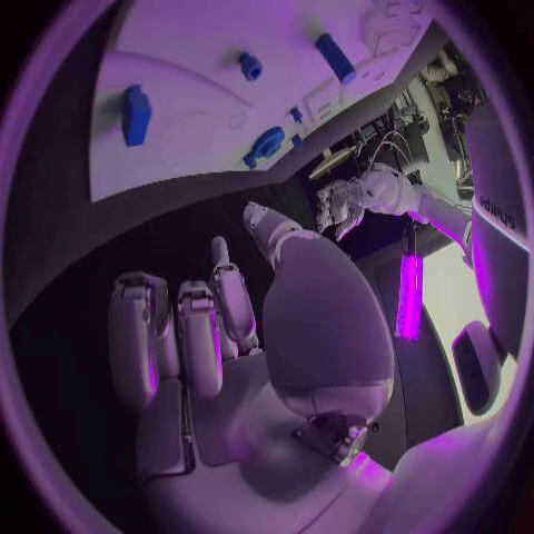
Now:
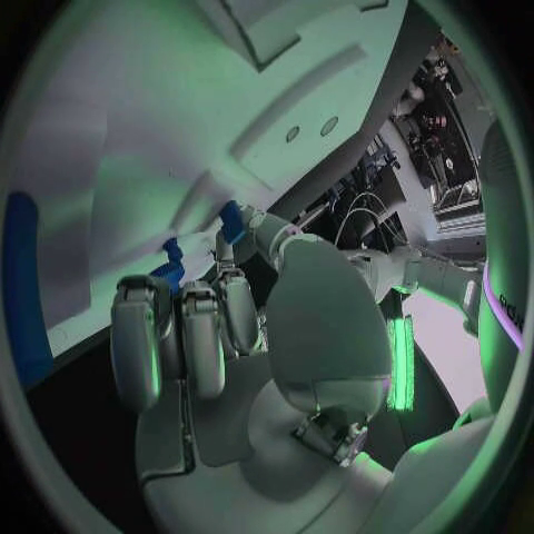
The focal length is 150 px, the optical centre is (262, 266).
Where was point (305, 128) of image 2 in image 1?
[368, 76]
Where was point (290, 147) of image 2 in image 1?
[360, 83]
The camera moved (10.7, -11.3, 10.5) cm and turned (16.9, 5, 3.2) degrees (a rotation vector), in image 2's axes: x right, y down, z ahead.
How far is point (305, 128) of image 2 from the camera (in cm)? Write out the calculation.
In image 1: (368, 76)
Lens distortion: too large to triangulate
Estimated depth: about 9.8 cm
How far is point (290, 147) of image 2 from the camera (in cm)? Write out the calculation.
In image 1: (360, 83)
Lens distortion: too large to triangulate
Estimated depth: about 11.4 cm
